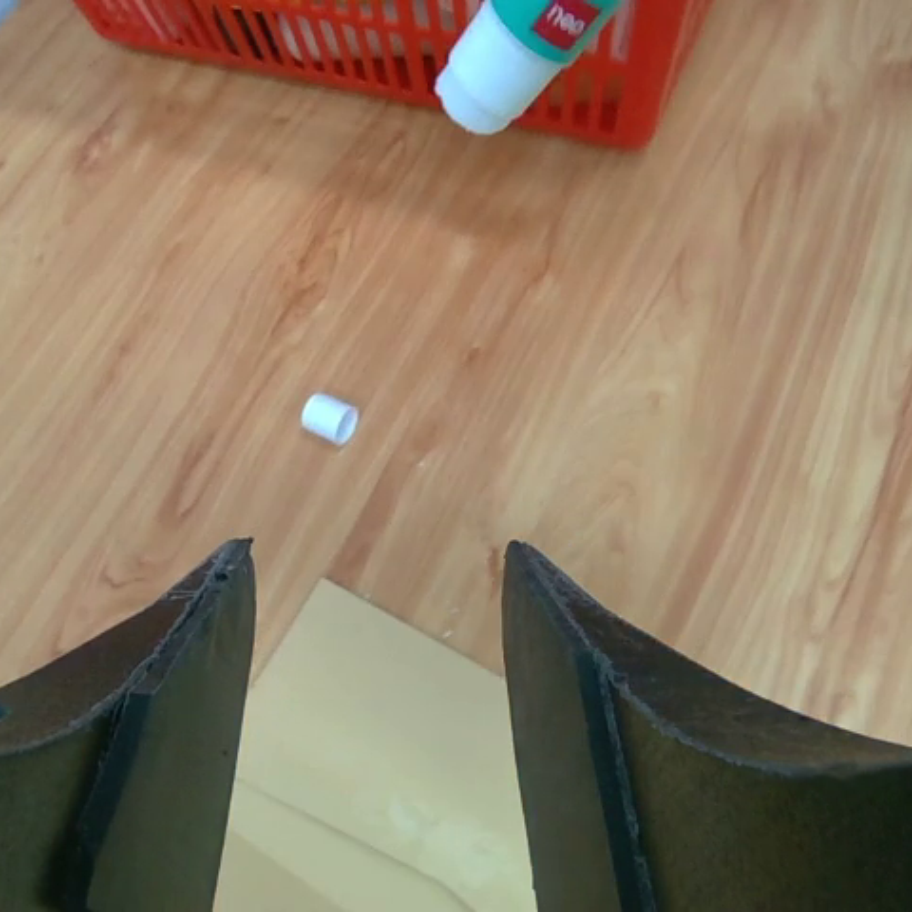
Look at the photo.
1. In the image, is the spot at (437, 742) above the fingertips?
No
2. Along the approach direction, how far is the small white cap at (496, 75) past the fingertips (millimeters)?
63 millimeters
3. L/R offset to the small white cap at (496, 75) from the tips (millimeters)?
Right: 21 millimeters
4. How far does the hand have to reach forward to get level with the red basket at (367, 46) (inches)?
15 inches
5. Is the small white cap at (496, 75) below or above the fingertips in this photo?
Above
